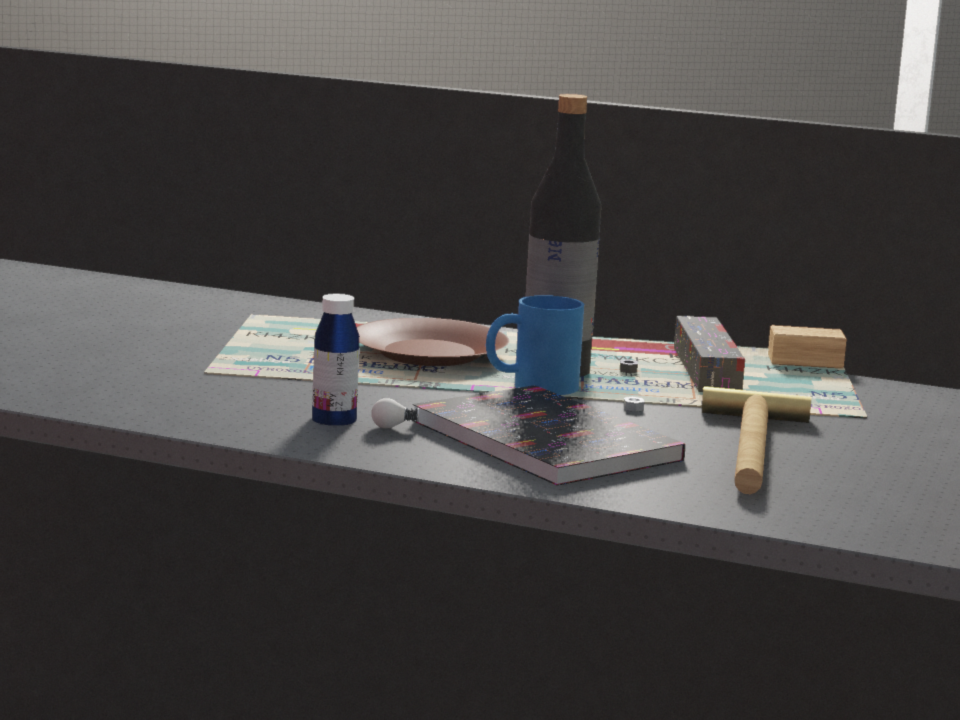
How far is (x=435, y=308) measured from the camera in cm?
267.9

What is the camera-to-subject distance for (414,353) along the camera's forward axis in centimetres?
210.3

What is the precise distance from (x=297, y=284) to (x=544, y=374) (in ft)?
2.792

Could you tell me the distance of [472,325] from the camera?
2183 mm

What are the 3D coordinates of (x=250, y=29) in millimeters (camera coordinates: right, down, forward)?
(-566, -815, 4658)

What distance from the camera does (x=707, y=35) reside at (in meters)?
5.159

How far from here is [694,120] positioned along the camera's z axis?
248.9cm

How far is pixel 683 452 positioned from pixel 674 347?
0.429m

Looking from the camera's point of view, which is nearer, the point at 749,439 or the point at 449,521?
the point at 749,439

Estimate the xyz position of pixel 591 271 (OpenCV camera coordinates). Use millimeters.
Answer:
(120, -95, 2033)

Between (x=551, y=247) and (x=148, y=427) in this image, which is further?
(x=551, y=247)

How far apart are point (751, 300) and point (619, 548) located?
0.409 m

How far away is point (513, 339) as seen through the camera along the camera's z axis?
7.239 ft

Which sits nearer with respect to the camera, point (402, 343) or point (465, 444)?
point (465, 444)

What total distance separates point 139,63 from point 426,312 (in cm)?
56.2

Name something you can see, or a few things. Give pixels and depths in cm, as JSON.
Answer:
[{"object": "plate", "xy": [428, 340], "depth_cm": 216.4}, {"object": "bulb", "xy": [392, 413], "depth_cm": 182.4}]

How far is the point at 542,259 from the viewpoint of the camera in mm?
2023

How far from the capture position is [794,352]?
214.9 centimetres
